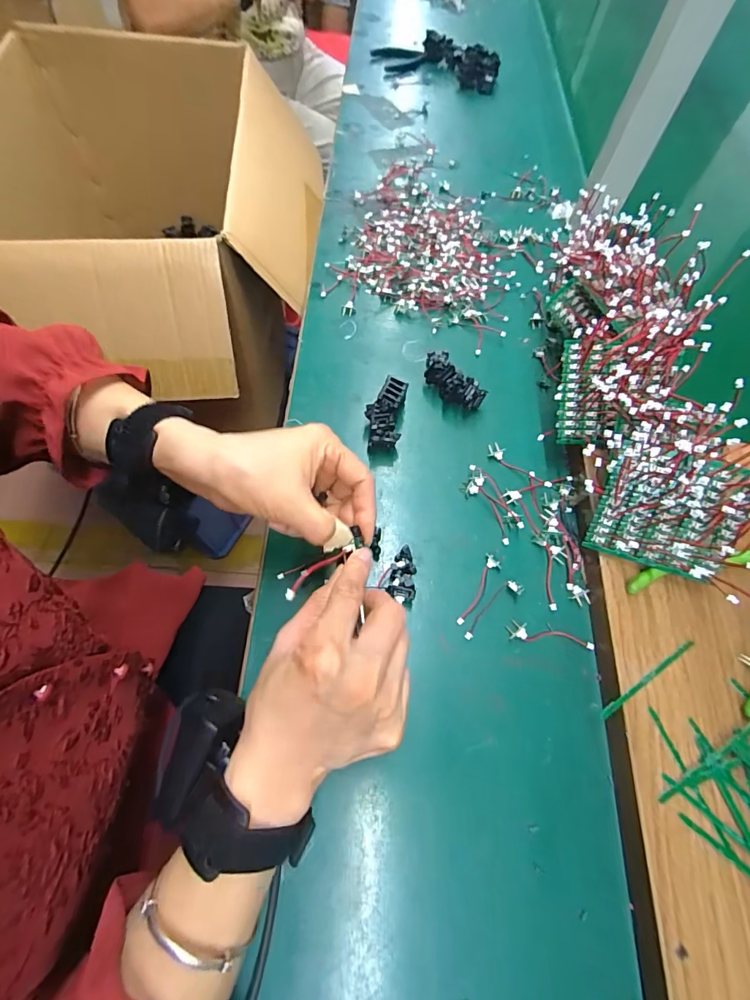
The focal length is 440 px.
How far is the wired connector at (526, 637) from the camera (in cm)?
32.3
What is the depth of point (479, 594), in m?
0.34
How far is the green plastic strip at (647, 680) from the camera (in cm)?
29.1
